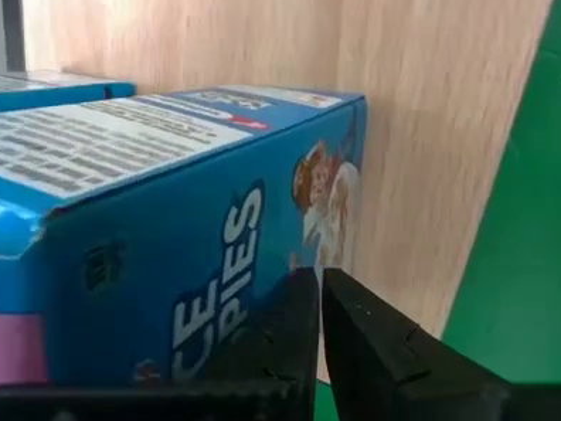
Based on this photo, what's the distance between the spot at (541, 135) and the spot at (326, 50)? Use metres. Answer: 0.087 metres
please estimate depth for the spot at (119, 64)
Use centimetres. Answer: 18.0 centimetres
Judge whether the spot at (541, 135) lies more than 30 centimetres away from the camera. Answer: no
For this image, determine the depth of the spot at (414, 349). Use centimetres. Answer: 6.7 centimetres
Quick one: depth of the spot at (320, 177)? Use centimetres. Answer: 12.2 centimetres
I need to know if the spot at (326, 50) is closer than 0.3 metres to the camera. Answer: yes
